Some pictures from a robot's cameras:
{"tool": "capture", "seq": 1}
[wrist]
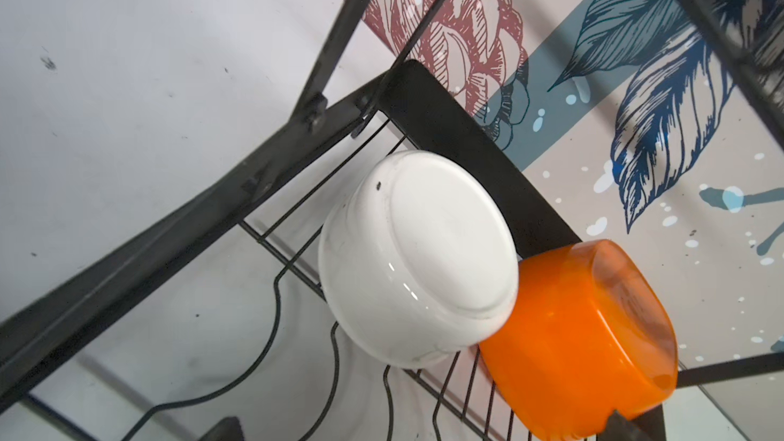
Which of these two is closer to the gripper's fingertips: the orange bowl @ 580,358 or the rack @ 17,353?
The rack
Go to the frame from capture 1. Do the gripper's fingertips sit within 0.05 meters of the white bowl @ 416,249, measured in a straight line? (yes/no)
No
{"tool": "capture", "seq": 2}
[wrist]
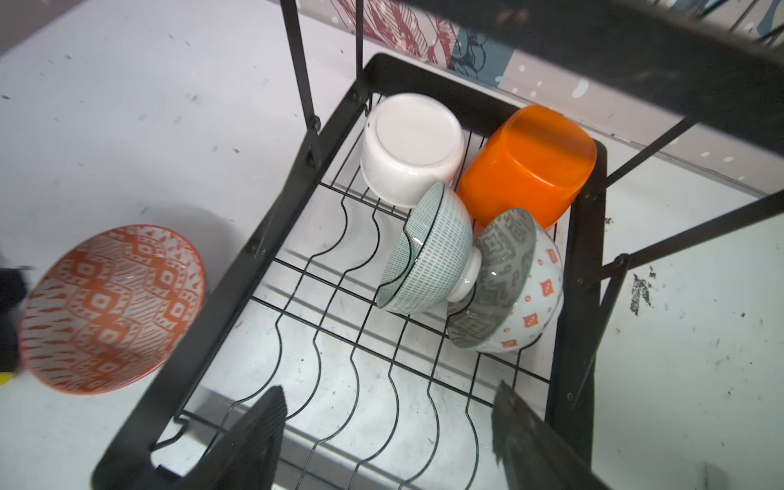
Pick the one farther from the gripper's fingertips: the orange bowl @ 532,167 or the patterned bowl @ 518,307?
The orange bowl
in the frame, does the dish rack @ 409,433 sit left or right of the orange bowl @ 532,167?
Left
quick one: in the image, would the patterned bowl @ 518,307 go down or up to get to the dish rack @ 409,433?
Down
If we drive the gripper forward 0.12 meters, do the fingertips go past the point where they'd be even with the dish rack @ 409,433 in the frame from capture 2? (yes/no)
Yes
